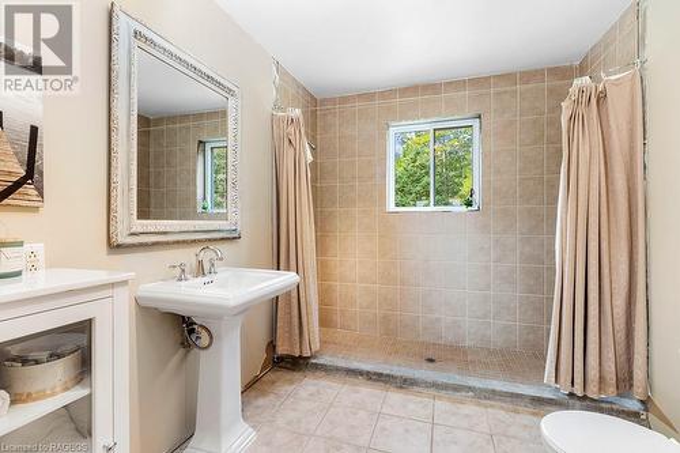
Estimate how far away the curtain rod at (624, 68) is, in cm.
183.7
